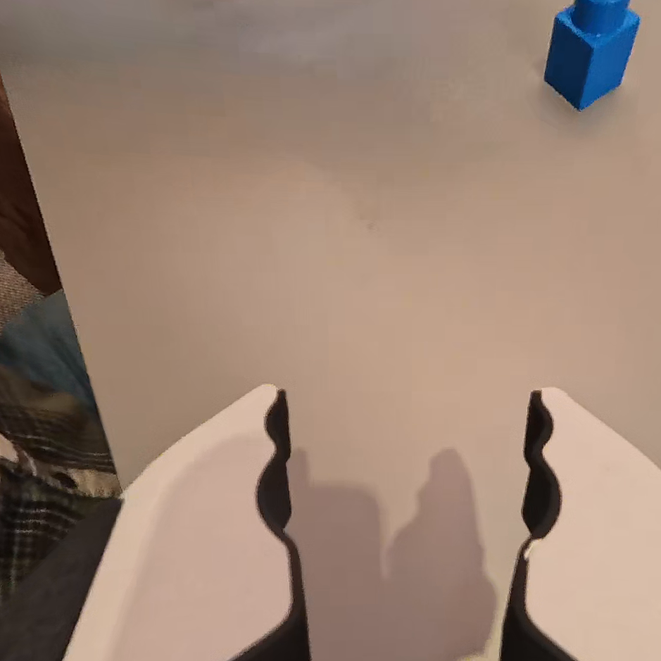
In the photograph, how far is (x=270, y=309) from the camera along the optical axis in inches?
12.07

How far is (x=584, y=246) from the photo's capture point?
0.946ft

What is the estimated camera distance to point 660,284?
0.885 ft

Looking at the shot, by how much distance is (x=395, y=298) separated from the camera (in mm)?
295

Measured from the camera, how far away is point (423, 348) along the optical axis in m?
0.279

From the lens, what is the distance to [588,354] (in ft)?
0.854

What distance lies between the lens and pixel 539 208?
11.97 inches

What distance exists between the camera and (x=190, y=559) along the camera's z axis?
7.9 centimetres
